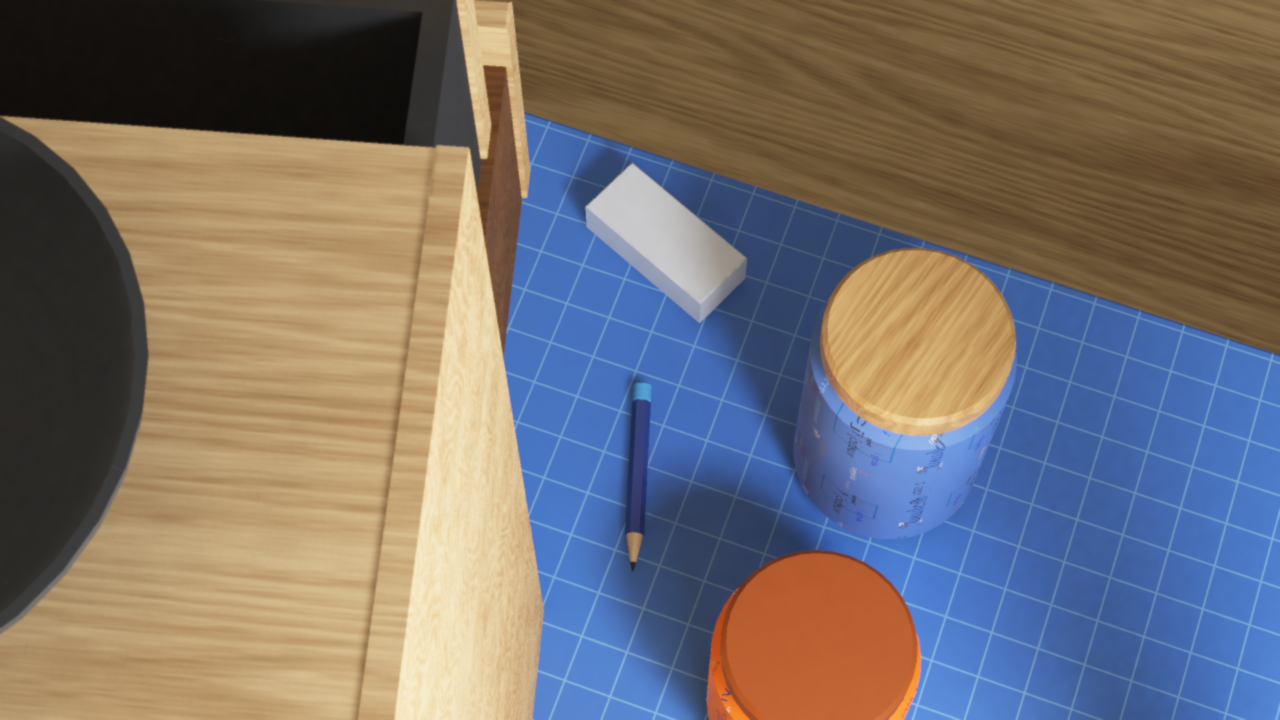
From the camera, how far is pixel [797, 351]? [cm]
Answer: The depth is 97.1 cm.
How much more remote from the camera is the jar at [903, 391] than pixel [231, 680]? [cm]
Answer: Roughly 32.5 cm.
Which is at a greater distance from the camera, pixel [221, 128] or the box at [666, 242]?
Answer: That would be the box at [666, 242].
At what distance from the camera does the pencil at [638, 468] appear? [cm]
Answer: About 94.1 cm.
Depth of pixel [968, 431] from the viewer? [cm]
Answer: Pixel [968, 431] sits about 83.0 cm away.
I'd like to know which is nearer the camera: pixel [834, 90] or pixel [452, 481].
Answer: Pixel [452, 481] is nearer the lens.
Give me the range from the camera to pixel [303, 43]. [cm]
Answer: 62.0 cm from the camera.
